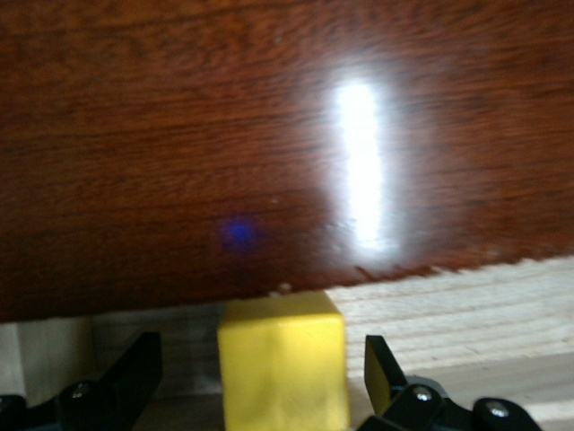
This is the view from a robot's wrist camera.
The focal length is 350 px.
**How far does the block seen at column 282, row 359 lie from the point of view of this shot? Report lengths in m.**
0.132

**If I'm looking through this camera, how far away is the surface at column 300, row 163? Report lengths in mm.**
93

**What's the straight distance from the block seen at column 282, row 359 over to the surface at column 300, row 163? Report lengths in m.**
0.079

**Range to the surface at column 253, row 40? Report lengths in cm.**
9.1

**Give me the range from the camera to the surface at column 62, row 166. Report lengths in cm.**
8.9

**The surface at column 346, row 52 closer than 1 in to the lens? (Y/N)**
N

